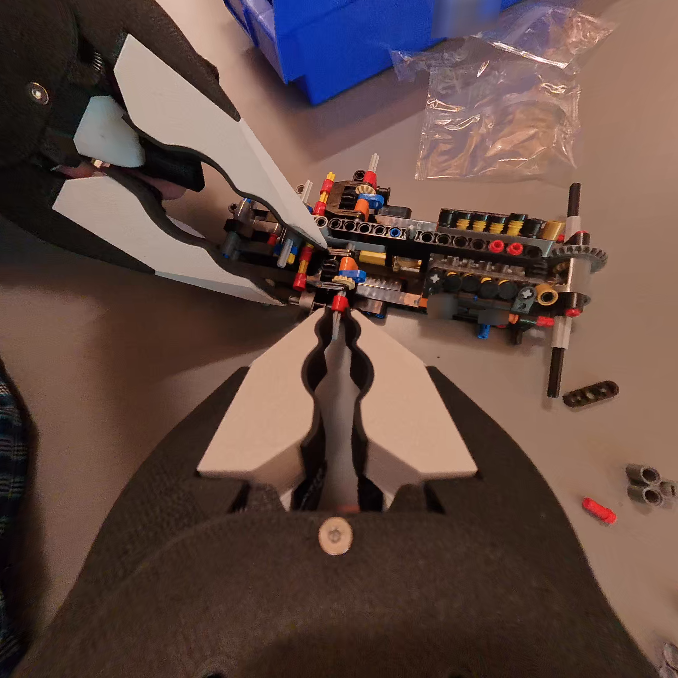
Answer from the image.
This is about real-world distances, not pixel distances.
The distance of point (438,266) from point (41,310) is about 27.7 cm.
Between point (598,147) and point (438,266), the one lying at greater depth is point (598,147).
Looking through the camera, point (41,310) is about 20.9 cm away.
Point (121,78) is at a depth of 10.4 cm.
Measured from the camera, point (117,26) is 9.8 cm away.
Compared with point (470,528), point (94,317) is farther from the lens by 14.9 cm.
